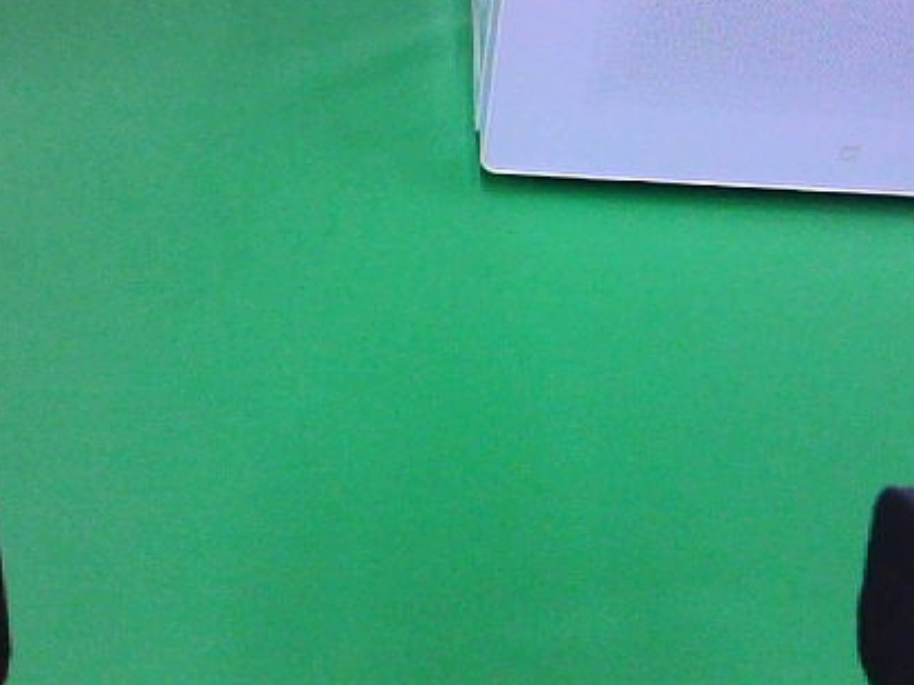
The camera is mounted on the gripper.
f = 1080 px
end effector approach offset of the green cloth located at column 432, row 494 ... 10.2 in
